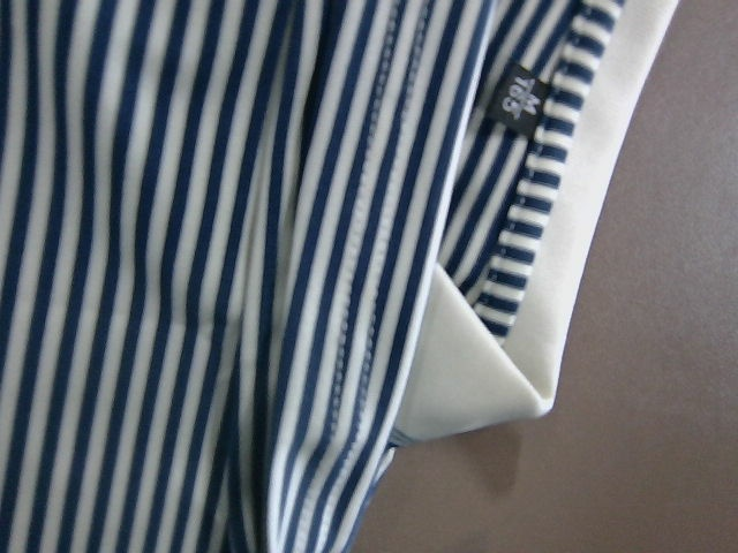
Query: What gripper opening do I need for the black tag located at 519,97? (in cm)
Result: 1.5 cm.
